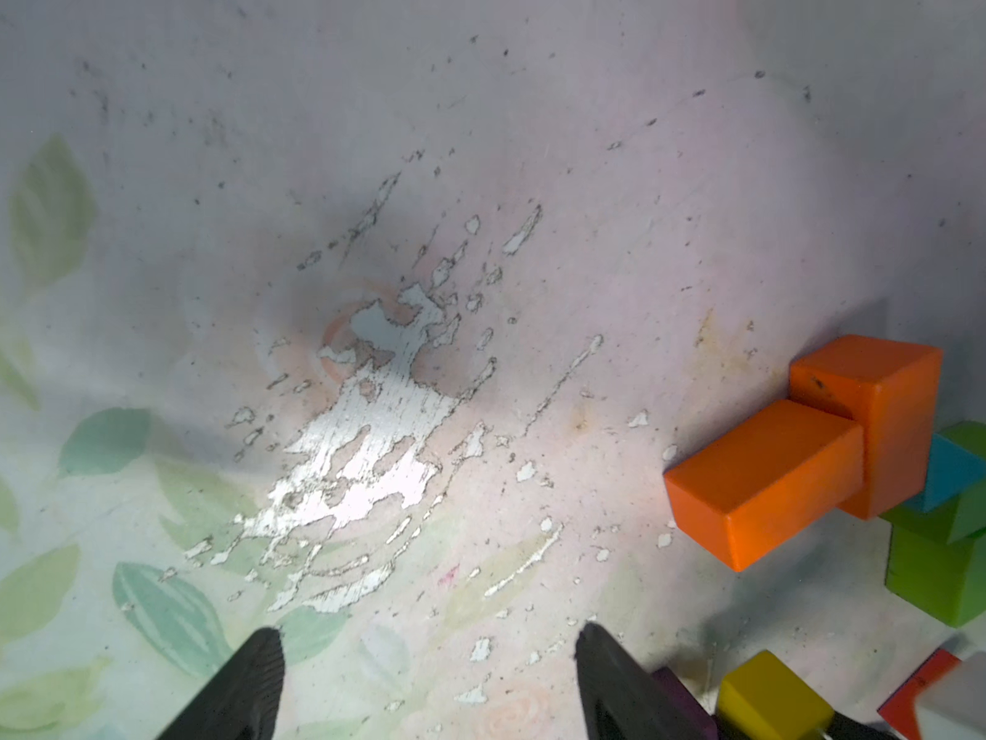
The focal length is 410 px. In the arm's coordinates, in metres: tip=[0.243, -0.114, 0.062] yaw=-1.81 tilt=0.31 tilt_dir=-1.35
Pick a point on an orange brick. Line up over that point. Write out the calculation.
Orange brick: pixel (779, 471)
Where the gripper would land: (392, 499)
Gap right in the image ≈ 0.133 m
Gap up in the image ≈ 0.005 m
Image right, in the arm's axes = (cos(yaw), sin(yaw)) = (cos(-1.81), sin(-1.81)) = (-0.237, -0.972)
Image up, in the arm's axes = (-sin(yaw), cos(yaw)) = (0.972, -0.237)
Move = gap right · image right + gap up · image up = 0.133 · (-0.237, -0.972) + 0.005 · (0.972, -0.237) = (-0.027, -0.130) m
New position = tip + move = (0.243, -0.114) + (-0.027, -0.130) = (0.216, -0.244) m
Length of the move = √((-0.027)² + (-0.130)²) = 0.133 m
Lined up already (within 0.02 m)? 0.133 ≥ 0.02, so no
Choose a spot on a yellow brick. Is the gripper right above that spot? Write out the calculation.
Yellow brick: pixel (767, 702)
Where the gripper would land: (392, 499)
Gap right in the image ≈ 0.158 m
Gap up in the image ≈ -0.105 m
Image right, in the arm's axes = (cos(yaw), sin(yaw)) = (cos(-1.81), sin(-1.81)) = (-0.237, -0.972)
Image up, in the arm's axes = (-sin(yaw), cos(yaw)) = (0.972, -0.237)
Move = gap right · image right + gap up · image up = 0.158 · (-0.237, -0.972) + (-0.105) · (0.972, -0.237) = (-0.140, -0.129) m
New position = tip + move = (0.243, -0.114) + (-0.140, -0.129) = (0.103, -0.243) m
Length of the move = √((-0.140)² + (-0.129)²) = 0.190 m
Lined up (within 0.02 m)? 0.190 ≥ 0.02, so no
